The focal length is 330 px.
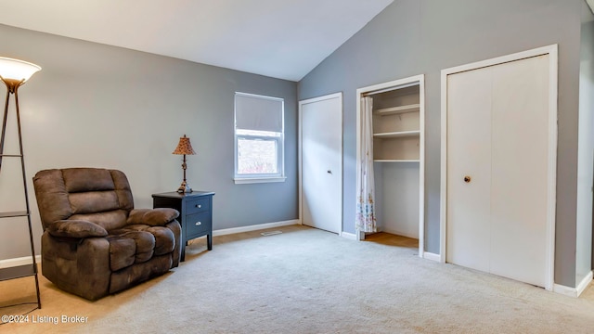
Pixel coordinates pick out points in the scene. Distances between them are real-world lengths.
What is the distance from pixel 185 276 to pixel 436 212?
264 centimetres

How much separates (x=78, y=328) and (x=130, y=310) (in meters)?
0.33

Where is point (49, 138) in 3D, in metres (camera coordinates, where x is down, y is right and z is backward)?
(-0.30, -2.61, -3.46)

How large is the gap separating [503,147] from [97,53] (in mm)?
4364

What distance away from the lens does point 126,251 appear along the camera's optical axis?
2.61 meters

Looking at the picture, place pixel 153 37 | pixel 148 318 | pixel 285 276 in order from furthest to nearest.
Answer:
pixel 153 37 > pixel 285 276 > pixel 148 318

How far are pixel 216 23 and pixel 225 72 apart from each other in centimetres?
99

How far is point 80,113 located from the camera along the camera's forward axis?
143 inches

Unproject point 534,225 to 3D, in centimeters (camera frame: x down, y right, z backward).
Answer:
(51, 205, -283)

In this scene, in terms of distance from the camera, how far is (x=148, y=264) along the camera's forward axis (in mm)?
2834

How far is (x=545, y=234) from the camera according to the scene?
9.08ft

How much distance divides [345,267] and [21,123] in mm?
3576

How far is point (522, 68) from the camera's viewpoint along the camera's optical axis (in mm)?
2891

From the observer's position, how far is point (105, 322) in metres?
2.17

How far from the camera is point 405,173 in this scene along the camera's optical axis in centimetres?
472

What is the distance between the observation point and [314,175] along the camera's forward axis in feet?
17.0

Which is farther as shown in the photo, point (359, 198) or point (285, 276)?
point (359, 198)

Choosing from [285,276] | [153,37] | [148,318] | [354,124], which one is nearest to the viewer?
[148,318]

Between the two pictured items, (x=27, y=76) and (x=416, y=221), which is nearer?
(x=27, y=76)

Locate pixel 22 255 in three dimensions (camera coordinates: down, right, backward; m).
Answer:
(0.91, -2.82, -3.37)

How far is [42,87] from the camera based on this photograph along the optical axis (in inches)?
134

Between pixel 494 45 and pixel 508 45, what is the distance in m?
0.12

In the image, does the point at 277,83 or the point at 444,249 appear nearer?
the point at 444,249
